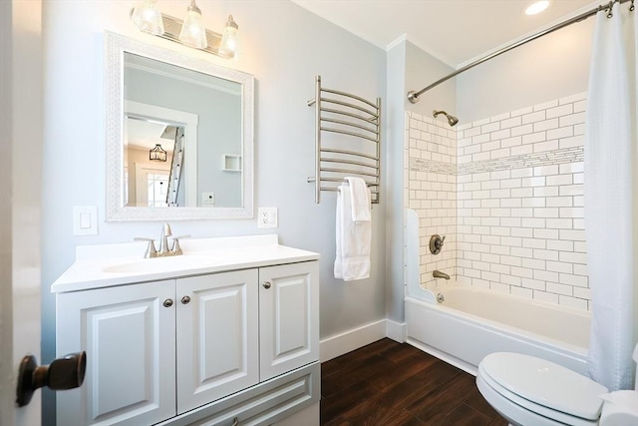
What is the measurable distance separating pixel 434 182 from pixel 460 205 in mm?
428

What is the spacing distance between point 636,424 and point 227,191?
174 centimetres

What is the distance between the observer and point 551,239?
6.53ft

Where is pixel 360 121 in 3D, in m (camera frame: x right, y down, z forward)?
(0.32, -0.71, 2.06)

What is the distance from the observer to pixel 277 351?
1.18 metres

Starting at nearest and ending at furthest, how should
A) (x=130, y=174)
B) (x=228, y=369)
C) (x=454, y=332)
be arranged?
1. (x=228, y=369)
2. (x=130, y=174)
3. (x=454, y=332)

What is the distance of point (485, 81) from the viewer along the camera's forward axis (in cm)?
237

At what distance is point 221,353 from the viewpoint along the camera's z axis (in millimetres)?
1041

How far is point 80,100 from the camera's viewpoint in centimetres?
117

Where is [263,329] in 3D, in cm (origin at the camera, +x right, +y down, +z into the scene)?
(-24, 50, 114)

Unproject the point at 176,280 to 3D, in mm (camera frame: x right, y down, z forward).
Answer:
(-509, 243, 958)

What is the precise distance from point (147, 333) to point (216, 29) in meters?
1.54

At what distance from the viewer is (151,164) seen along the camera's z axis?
4.33 feet

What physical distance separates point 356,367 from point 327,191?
3.99ft

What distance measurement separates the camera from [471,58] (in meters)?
2.42

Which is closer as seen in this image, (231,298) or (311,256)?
(231,298)

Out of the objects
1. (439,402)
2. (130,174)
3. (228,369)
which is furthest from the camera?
(439,402)

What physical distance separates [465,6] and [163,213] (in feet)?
7.47

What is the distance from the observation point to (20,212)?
0.33 meters

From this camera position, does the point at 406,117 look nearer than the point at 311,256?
No

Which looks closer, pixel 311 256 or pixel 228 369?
pixel 228 369

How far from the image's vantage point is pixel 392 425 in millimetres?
1335

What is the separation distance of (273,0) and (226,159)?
3.49 feet
